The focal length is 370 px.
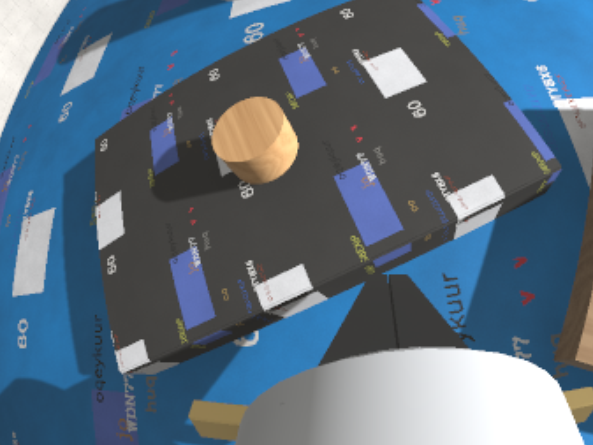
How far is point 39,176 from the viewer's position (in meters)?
0.29

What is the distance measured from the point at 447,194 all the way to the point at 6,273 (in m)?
0.35

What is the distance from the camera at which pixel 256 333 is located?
17.2cm

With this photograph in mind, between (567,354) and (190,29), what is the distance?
13.41 inches

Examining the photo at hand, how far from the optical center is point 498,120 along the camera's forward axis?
0.467ft

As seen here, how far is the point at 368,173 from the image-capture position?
15.3cm

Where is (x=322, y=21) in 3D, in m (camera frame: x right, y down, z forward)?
(0.011, -0.118, 0.197)

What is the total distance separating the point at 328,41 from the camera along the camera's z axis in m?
0.19

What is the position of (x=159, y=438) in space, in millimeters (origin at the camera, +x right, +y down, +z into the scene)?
(-79, 113, 169)

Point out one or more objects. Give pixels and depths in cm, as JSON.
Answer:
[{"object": "cylinder", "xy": [256, 139], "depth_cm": 15.1}, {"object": "book", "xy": [345, 190], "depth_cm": 15.3}]

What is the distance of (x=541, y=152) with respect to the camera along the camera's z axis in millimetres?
131

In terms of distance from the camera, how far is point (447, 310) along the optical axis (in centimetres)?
14.7

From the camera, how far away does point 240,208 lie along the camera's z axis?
0.546 feet
